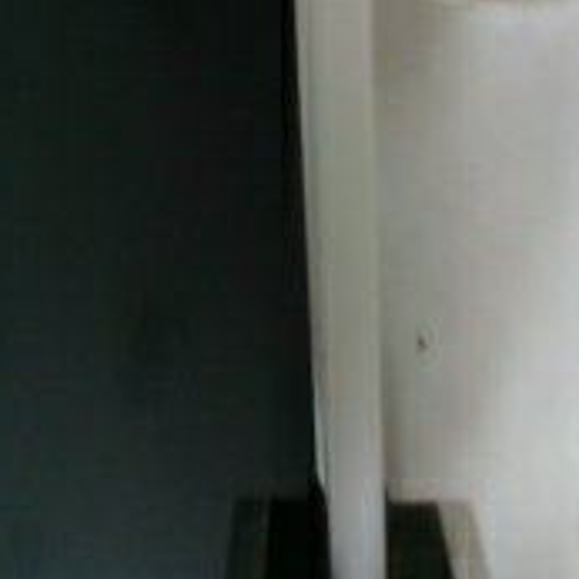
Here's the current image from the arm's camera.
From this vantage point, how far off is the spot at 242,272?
Depth: 10.3 centimetres.
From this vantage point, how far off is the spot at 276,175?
Depth: 10.0 centimetres.
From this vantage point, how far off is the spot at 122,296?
Depth: 10.5 centimetres.
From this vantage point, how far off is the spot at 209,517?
Depth: 11.1 centimetres.
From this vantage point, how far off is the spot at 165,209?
Depth: 10.2 centimetres.
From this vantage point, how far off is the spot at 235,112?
Depth: 9.8 centimetres.
